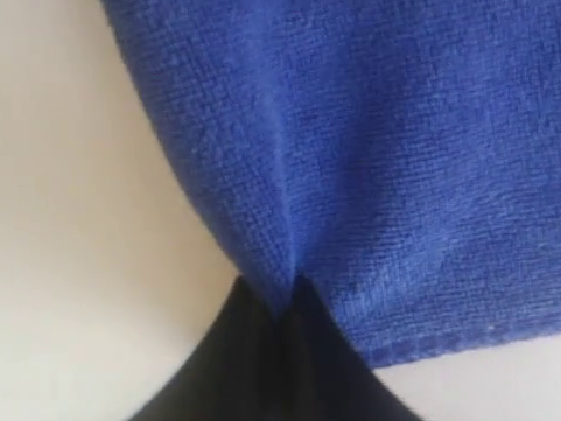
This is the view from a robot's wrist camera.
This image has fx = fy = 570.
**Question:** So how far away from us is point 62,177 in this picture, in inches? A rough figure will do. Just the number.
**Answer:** 5

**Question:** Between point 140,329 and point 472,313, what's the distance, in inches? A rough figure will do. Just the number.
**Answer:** 3

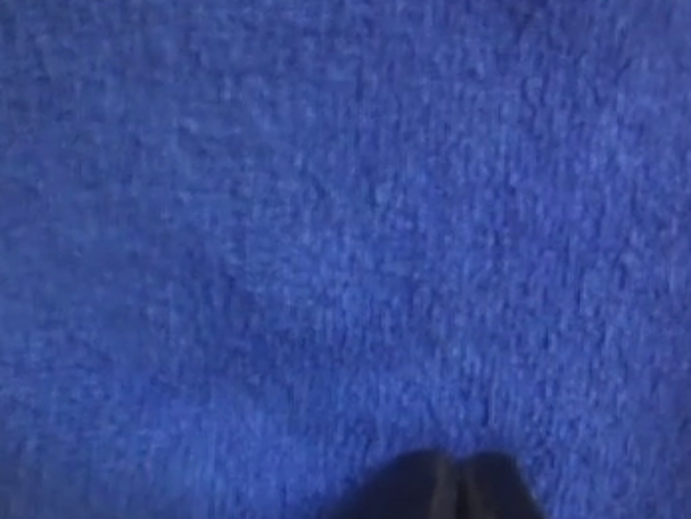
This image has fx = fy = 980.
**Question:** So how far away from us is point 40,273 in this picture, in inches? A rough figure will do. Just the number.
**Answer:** 4

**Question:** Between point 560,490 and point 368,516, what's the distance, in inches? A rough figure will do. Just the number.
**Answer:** 1

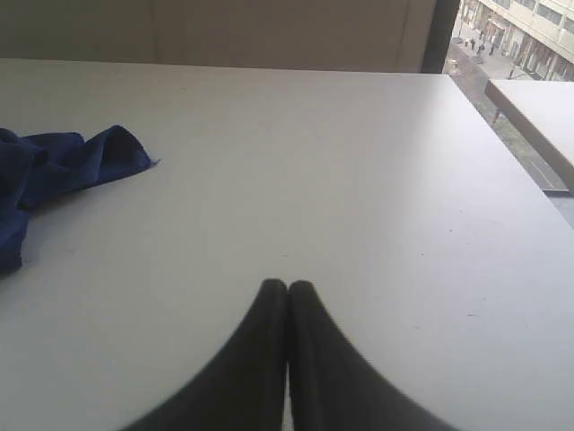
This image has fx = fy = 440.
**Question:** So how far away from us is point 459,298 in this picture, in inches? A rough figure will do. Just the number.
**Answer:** 13

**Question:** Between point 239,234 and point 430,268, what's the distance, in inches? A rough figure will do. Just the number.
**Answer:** 6

